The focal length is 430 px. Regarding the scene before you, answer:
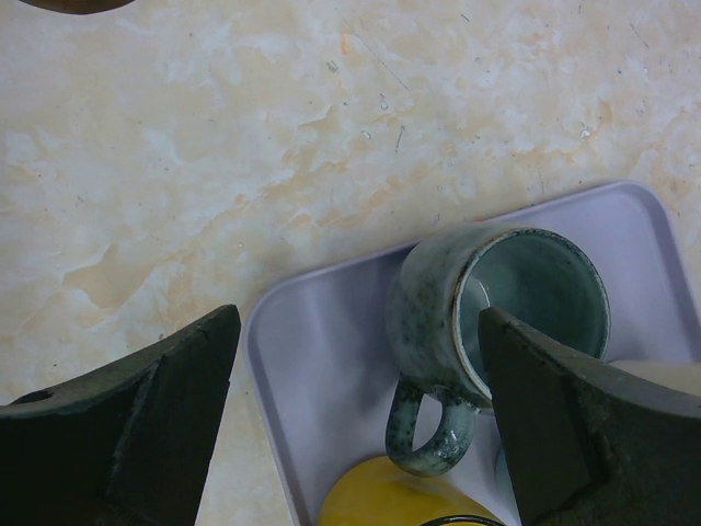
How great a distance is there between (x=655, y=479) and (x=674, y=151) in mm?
358

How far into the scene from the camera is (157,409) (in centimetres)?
9.1

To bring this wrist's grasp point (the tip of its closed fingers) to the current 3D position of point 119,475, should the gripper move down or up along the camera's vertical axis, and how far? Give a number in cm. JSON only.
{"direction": "down", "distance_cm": 1.9}

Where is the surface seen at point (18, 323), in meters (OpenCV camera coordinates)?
(-0.166, 0.030, 0.208)

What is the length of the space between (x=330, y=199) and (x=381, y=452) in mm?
150

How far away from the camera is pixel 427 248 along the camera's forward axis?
20.8cm

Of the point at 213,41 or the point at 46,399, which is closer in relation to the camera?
the point at 46,399

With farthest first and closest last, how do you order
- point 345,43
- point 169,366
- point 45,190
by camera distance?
point 345,43 → point 45,190 → point 169,366

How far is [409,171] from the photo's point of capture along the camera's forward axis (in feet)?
0.886

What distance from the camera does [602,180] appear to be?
31.0 centimetres

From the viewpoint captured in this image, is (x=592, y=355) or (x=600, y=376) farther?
(x=592, y=355)

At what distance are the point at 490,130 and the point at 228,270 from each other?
0.193 m

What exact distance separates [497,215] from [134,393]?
0.251m

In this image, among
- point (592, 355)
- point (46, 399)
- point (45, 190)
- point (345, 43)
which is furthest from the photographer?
point (345, 43)

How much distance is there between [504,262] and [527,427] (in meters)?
0.139

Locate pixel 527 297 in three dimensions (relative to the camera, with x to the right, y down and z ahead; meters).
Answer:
(0.095, 0.019, 0.237)

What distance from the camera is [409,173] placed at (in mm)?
270

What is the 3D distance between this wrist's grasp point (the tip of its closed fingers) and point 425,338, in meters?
0.048

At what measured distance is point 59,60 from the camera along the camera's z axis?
8.81 inches

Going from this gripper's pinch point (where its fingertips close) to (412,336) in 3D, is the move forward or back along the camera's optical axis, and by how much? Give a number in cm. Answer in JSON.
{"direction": "forward", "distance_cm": 4.5}

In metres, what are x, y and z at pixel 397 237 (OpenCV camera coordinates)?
(0.025, -0.016, 0.264)

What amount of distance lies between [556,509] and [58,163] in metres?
0.257

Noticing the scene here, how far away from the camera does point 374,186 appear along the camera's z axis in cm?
26.3

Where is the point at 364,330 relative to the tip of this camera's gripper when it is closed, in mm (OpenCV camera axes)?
(4, 20, 101)

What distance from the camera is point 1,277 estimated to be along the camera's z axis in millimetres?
208

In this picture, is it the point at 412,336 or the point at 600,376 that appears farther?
the point at 412,336

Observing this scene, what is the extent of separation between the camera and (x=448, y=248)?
19.1 cm
